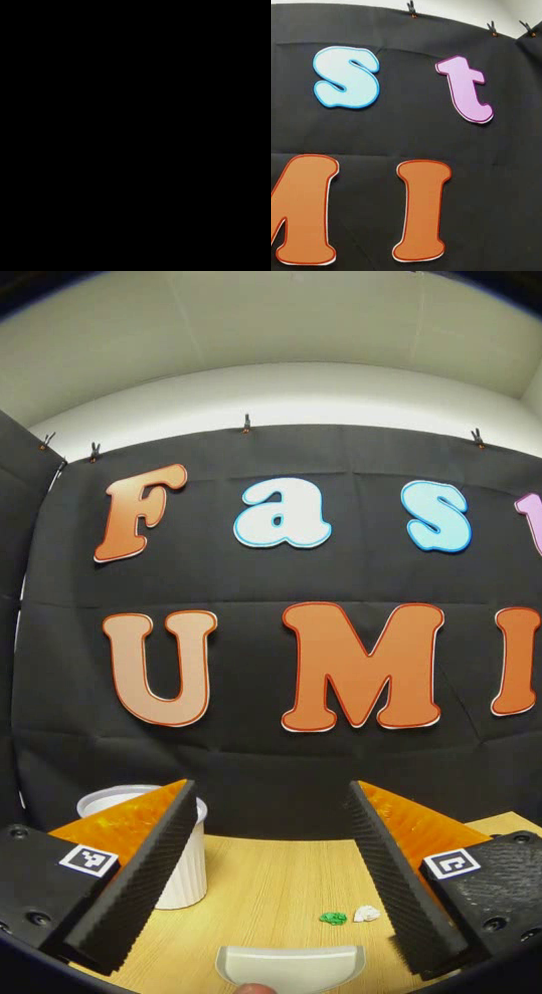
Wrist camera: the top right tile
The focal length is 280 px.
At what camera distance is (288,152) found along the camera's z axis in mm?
656

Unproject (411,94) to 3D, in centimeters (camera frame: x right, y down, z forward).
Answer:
(2.2, -14.0, 85.0)

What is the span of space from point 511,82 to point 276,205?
3.223ft

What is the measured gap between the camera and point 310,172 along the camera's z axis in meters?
0.653

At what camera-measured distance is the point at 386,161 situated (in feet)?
2.429

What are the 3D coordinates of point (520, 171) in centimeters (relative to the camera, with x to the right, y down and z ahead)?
(41.0, 10.5, 91.6)

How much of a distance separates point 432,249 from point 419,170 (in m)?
0.248

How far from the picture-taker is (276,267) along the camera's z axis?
0.542m

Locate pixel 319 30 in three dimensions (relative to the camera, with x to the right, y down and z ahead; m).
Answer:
(-0.242, -0.408, 0.845)

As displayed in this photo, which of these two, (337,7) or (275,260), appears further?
(337,7)

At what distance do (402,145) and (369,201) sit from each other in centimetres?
19.7

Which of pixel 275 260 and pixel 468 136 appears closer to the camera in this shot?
pixel 275 260

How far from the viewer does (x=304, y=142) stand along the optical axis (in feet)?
2.231

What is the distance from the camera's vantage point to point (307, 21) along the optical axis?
847mm

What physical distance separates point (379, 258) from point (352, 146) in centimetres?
33.9

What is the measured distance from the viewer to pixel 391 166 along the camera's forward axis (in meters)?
0.739

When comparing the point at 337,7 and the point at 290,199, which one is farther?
the point at 337,7

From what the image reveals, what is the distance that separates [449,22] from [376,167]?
0.792 m

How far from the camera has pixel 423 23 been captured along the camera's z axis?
1019 millimetres

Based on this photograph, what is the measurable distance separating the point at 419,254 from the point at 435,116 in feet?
1.477

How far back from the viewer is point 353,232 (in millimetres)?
644
